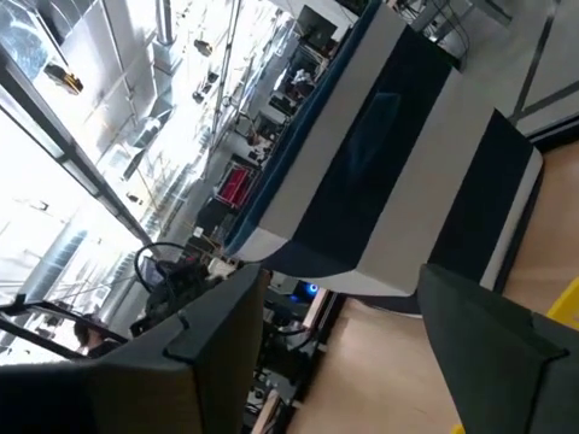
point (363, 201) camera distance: 34 centimetres
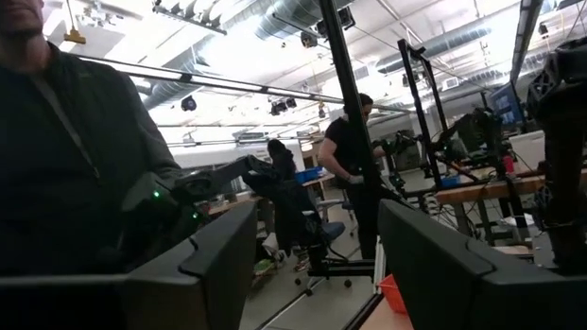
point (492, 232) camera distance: 272 centimetres
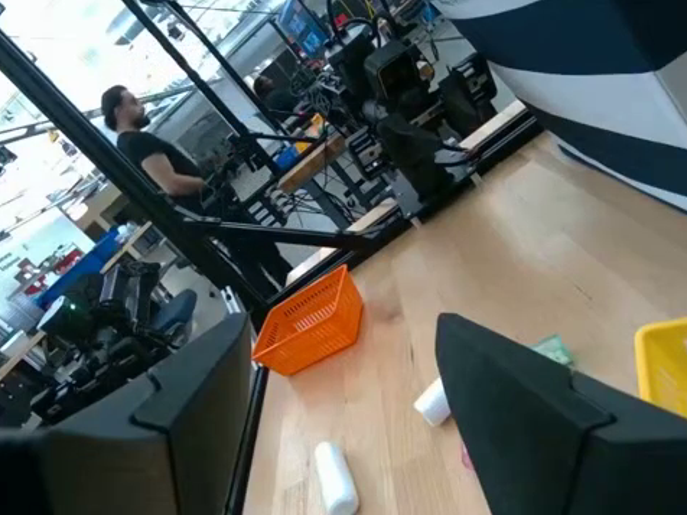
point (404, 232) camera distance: 74 centimetres
